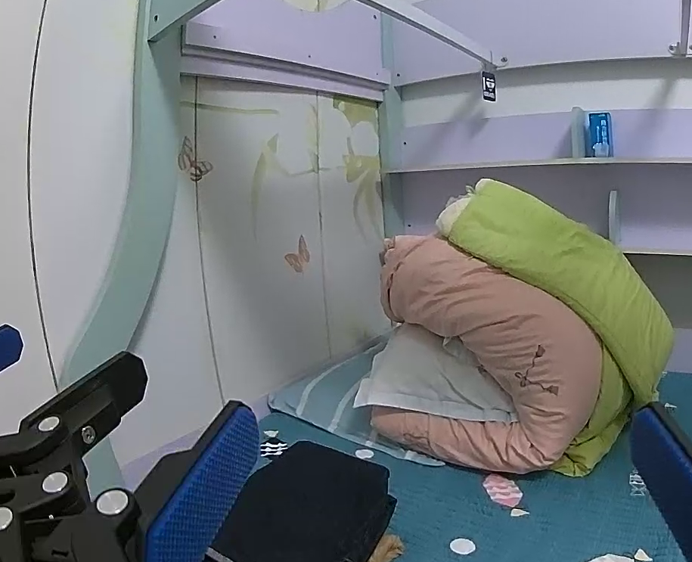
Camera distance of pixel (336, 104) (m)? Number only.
1.337
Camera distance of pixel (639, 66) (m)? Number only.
1.021
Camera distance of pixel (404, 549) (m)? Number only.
0.679
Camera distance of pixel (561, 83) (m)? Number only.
1.182
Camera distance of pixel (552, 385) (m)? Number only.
0.775
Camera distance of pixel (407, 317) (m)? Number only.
1.040
